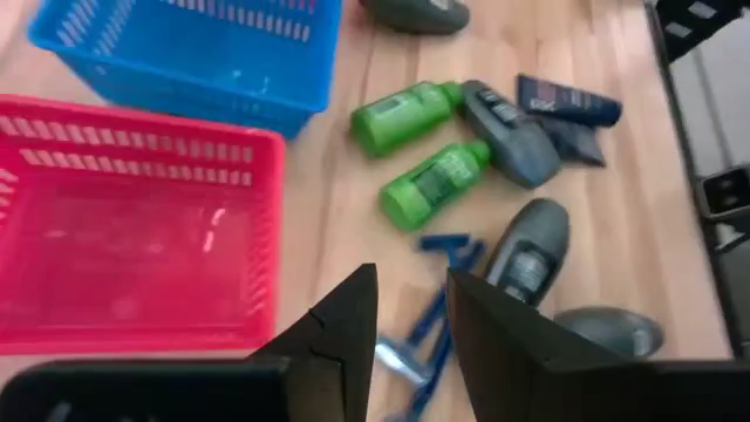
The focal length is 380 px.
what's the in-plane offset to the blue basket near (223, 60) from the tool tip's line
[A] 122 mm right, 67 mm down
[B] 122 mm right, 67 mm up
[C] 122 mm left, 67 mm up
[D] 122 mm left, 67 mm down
[C]
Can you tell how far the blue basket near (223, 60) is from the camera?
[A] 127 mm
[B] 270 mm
[B]
